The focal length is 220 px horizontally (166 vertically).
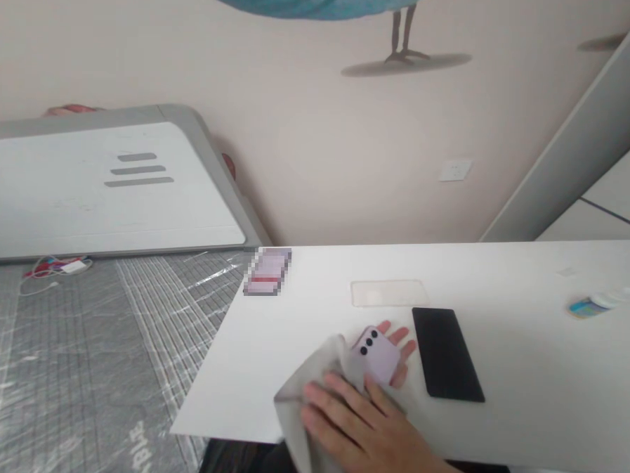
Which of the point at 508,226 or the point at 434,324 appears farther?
the point at 508,226

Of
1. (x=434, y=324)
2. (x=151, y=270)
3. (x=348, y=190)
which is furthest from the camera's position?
(x=151, y=270)

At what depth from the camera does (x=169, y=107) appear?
540 millimetres

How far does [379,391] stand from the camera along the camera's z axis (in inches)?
9.55

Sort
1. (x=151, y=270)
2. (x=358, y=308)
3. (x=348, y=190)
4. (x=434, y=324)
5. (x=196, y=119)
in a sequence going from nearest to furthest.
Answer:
(x=434, y=324) < (x=358, y=308) < (x=196, y=119) < (x=348, y=190) < (x=151, y=270)

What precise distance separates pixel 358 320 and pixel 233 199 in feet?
1.896

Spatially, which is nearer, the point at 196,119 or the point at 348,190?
the point at 196,119

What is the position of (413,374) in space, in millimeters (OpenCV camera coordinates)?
(148, 277, 326)

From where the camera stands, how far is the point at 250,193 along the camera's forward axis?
0.798 metres

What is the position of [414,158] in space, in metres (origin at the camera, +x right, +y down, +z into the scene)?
(0.338, -0.349, 0.739)

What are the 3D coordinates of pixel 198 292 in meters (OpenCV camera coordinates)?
(-0.377, 0.241, 0.744)

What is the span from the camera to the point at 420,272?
473 mm

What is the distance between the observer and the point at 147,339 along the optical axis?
626 millimetres

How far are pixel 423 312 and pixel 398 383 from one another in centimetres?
15.8

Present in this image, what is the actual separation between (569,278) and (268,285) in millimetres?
610

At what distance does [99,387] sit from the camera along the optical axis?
541 millimetres

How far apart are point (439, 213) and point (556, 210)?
342 millimetres

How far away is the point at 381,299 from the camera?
436 mm

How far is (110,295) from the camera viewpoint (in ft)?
2.612

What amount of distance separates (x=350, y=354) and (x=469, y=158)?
869mm

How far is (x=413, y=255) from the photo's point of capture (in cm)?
52.8

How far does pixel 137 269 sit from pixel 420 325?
1002mm
